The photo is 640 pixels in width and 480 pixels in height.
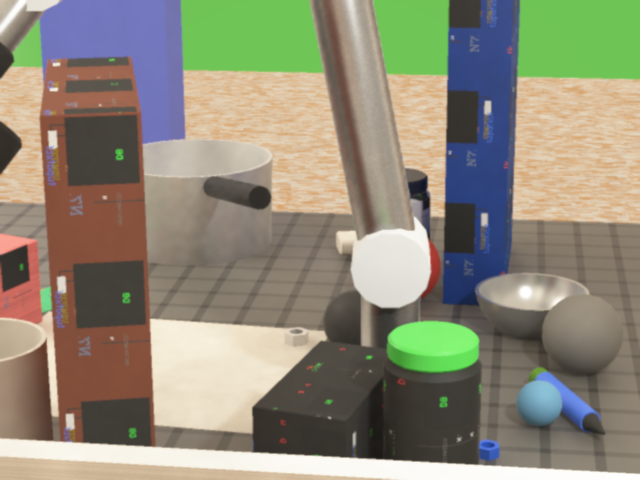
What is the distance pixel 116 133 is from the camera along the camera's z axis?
830 mm

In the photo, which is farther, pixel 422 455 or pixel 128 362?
pixel 422 455

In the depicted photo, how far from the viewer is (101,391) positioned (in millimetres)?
875

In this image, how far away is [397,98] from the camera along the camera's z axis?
208.53 inches

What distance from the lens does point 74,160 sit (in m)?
0.831

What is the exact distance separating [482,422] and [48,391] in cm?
33.4

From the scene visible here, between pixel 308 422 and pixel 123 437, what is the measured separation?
0.440 ft

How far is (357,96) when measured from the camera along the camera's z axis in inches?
41.73

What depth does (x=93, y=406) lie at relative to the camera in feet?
2.877

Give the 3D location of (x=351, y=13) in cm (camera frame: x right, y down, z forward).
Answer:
(2.3, -16.3, 104.3)

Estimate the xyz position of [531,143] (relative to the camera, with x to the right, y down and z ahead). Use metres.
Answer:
(0.672, -0.307, 4.610)

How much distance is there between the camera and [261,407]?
96.9cm

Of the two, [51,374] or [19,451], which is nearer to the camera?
[19,451]

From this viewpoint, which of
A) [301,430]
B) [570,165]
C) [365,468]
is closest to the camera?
[365,468]

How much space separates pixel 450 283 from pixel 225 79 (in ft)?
14.334

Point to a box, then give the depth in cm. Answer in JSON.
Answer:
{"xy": [325, 405], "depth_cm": 97.1}

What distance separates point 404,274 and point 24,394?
0.960 ft

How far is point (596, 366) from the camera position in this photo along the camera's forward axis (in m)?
1.193

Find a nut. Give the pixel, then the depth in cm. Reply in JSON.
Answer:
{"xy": [489, 450], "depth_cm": 105.7}
